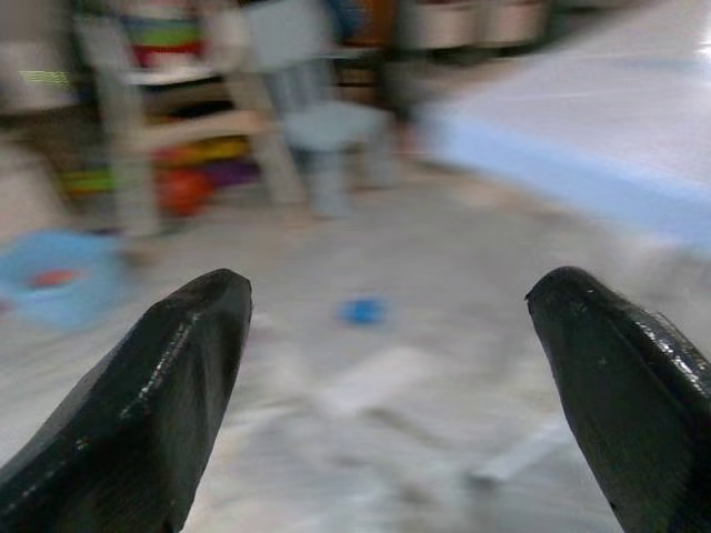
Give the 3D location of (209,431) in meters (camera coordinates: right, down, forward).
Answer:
(-0.026, 0.031, 0.081)

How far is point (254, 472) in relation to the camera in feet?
2.90

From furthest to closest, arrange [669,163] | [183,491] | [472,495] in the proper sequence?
[472,495] > [669,163] > [183,491]

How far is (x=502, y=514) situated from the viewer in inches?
31.76

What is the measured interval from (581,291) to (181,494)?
7.8 cm

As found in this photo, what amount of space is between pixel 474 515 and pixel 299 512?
0.32m

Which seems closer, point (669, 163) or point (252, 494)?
point (669, 163)

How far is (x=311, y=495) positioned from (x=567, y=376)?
2.862 feet

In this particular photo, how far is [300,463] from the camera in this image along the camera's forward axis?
2.919ft

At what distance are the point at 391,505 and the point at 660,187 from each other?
0.75m

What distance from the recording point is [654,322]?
0.232 ft

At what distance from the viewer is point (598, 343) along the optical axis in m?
0.08

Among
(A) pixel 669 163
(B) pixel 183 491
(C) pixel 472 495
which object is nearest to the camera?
(B) pixel 183 491

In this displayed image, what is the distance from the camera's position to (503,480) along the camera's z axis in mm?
840

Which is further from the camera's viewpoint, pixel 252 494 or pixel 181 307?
pixel 252 494

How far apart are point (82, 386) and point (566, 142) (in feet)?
1.14

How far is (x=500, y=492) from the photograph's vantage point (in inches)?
32.72

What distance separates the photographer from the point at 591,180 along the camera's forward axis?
11.94 inches

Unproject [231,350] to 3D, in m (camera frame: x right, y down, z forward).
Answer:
(-0.025, 0.018, 0.090)

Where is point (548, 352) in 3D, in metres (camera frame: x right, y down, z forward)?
(0.041, 0.019, 0.097)

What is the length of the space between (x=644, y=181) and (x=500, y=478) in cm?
72.3

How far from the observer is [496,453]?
883 mm

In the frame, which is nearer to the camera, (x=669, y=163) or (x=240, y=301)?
(x=240, y=301)
